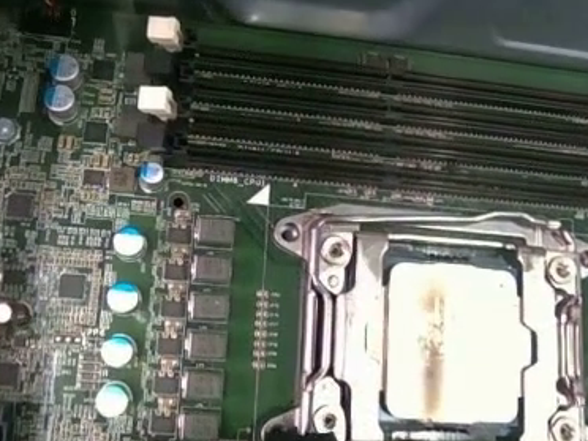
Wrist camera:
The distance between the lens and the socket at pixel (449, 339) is 179mm.
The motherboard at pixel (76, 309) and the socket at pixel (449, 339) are 105mm apart.
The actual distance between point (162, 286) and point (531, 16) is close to 133mm.
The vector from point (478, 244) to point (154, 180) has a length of 97mm.
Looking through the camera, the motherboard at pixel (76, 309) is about 169mm away.
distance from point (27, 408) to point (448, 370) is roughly 115mm
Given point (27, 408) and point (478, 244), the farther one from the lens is point (478, 244).
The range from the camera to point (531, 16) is 186mm.
